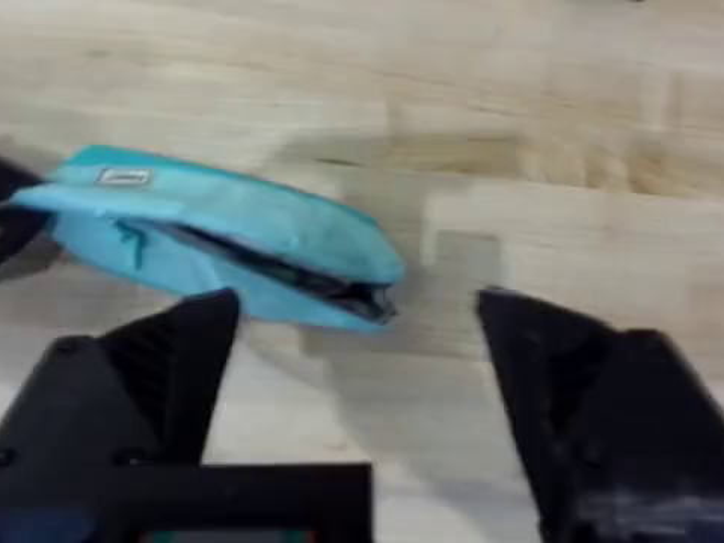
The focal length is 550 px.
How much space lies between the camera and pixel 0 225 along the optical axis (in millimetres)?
303

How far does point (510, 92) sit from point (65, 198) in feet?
0.969

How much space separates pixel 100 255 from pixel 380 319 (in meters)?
0.177

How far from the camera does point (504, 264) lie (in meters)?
0.406

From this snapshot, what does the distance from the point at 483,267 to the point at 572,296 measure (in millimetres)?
72

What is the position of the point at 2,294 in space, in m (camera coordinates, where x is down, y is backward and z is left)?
(0.016, -0.376, 0.248)

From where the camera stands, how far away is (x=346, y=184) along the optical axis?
0.389 meters

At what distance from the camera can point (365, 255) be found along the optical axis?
319 mm

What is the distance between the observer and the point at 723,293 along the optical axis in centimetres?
42.4

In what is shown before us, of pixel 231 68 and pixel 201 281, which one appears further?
pixel 231 68

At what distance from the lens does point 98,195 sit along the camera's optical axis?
11.55 inches

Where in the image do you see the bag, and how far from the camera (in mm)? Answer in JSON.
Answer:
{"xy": [219, 240], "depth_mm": 305}

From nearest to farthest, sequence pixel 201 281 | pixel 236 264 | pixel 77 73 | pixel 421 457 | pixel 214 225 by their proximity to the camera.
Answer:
pixel 214 225 → pixel 236 264 → pixel 201 281 → pixel 77 73 → pixel 421 457

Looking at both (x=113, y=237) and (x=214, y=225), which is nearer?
(x=214, y=225)

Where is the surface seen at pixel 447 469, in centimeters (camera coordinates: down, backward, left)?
(15.0, -42.0, -6.4)

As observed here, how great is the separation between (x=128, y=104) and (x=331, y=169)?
0.470ft

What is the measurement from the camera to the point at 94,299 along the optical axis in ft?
1.255

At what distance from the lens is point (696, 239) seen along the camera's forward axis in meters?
0.417
